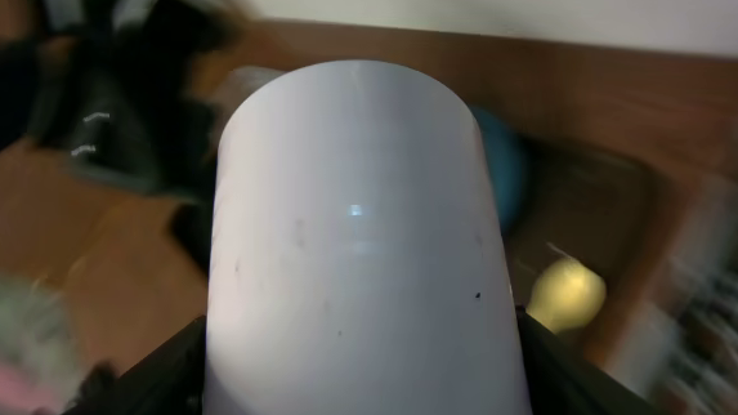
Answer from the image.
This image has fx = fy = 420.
So how far is the spot at pixel (47, 344) from the spot at pixel (318, 321)?
A) 2.25 m
B) 1.22 m
B) 1.22 m
Is the spot at pixel (312, 81) more in the foreground than the spot at pixel (604, 102)?
A) Yes
B) No
A) Yes
Now determine: the spot at pixel (47, 344) or the spot at pixel (388, 286), which is farther from the camera?
A) the spot at pixel (47, 344)
B) the spot at pixel (388, 286)
A) the spot at pixel (47, 344)
distance camera the spot at pixel (224, 299)
A) 0.08 m
B) 0.06 m
A) 0.08 m
Please compute the straight-line distance between the spot at pixel (388, 286) and the spot at pixel (224, 299).
A) 0.02 m
B) 0.07 m
C) 0.03 m
C) 0.03 m
I'd like the distance from the camera to the spot at pixel (112, 230).
A) 0.90 m
B) 0.56 m
C) 1.44 m
A) 0.90 m
Between the spot at pixel (312, 81) and the spot at pixel (112, 230), how far is it?
A) 0.59 m
B) 0.98 m
B) 0.98 m
